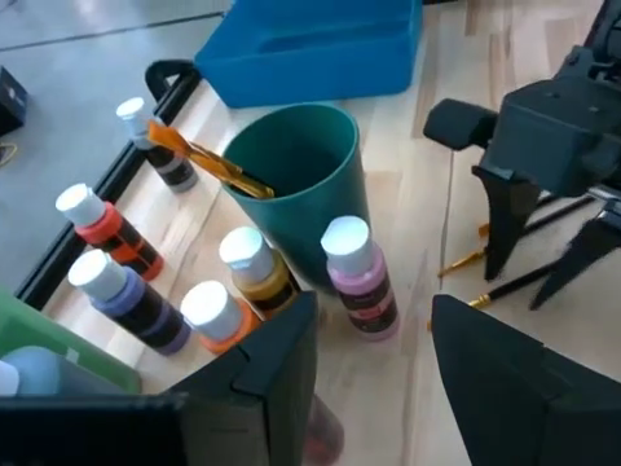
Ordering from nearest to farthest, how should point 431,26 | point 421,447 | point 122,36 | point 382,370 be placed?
point 421,447 → point 382,370 → point 431,26 → point 122,36

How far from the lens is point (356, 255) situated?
0.219 m

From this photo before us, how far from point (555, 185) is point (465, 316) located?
11.9 centimetres

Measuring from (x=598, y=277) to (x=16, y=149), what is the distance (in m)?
3.109

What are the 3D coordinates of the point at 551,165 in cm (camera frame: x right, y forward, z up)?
(10.2, 17.1, 2.9)

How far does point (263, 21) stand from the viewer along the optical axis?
0.607 meters

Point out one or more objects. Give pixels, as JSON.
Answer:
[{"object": "smooth teal cup", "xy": [302, 183]}]

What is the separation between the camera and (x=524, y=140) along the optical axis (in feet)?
0.584

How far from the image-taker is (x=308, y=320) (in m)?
0.088

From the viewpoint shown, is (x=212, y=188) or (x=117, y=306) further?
(x=212, y=188)

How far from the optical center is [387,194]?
0.368 metres

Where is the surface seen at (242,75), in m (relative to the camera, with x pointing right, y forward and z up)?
(-0.077, 0.485, 0.179)

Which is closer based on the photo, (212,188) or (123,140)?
(212,188)

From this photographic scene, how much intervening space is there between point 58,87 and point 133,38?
0.646 meters

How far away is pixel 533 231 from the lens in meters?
0.302

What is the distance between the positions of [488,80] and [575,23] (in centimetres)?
13.1

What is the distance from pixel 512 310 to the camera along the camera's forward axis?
271 mm

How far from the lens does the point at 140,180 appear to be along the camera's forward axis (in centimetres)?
49.2
